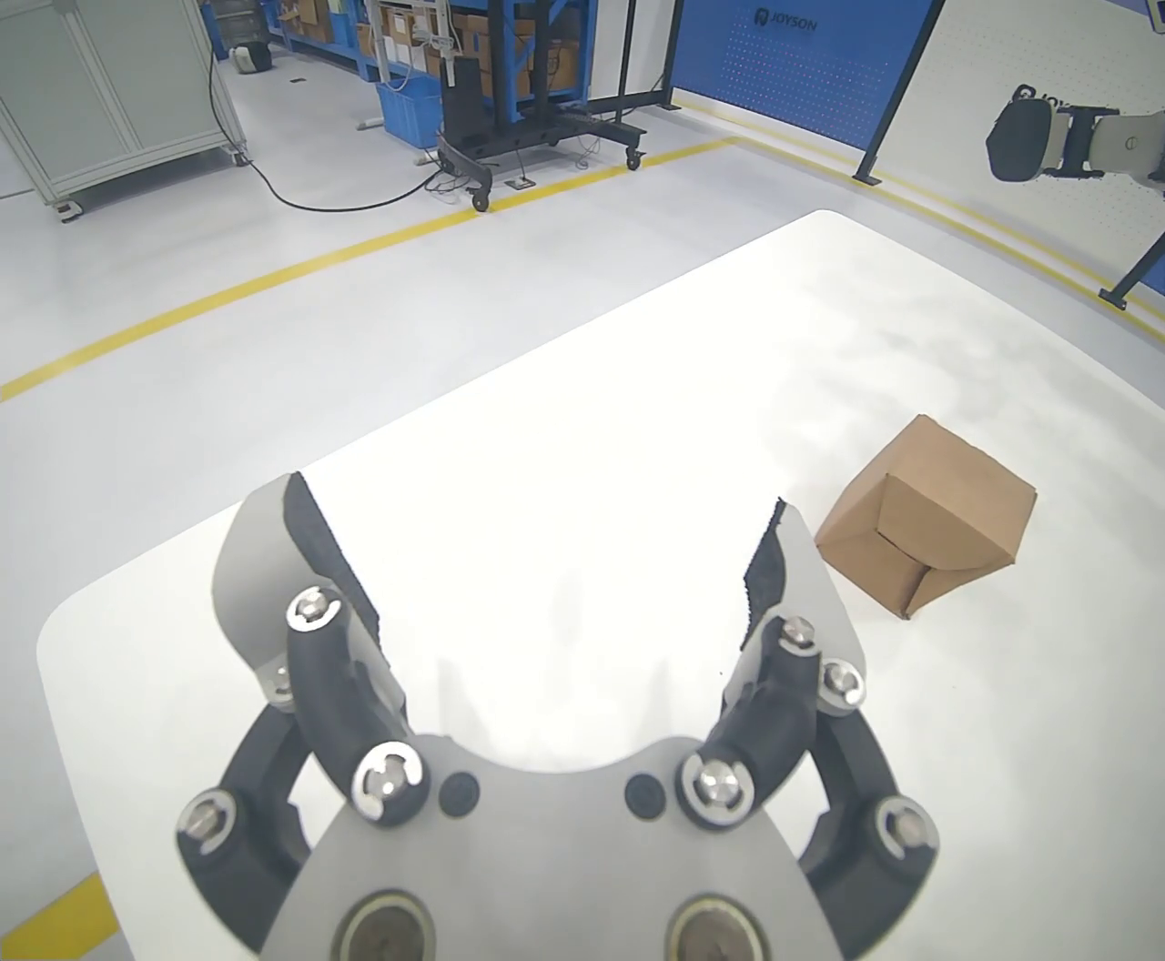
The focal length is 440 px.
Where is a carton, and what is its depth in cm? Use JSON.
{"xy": [928, 513], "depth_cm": 23.6}
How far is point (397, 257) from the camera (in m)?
1.642
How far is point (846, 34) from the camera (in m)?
2.124
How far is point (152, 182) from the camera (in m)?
1.987
